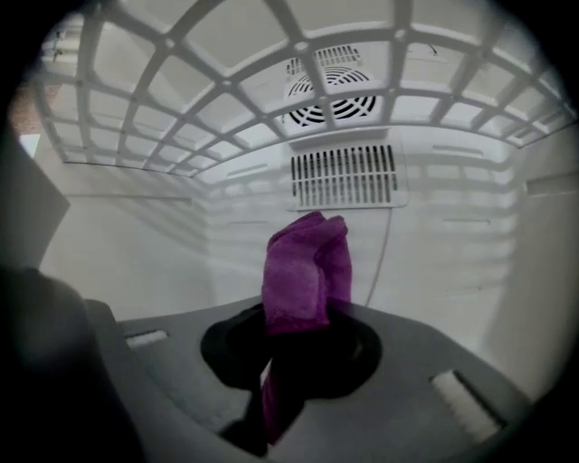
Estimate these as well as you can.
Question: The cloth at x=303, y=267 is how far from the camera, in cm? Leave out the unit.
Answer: 8.3

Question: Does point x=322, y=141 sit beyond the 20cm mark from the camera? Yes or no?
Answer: No.

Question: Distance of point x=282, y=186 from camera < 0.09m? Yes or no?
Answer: No.

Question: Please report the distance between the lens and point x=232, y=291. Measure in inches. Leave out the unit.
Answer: 6.5

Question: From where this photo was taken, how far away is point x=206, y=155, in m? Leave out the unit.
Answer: 0.103

